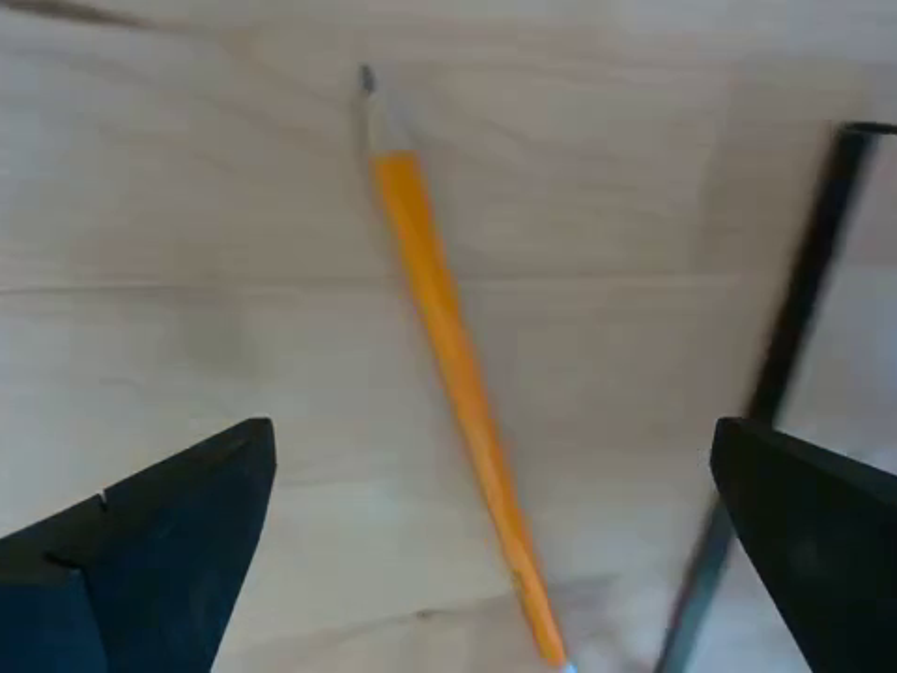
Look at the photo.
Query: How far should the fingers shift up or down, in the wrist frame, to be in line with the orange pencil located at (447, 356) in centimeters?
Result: Nudge it 0.7 centimetres up.
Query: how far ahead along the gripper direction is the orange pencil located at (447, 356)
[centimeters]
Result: Roughly 2.8 centimetres.
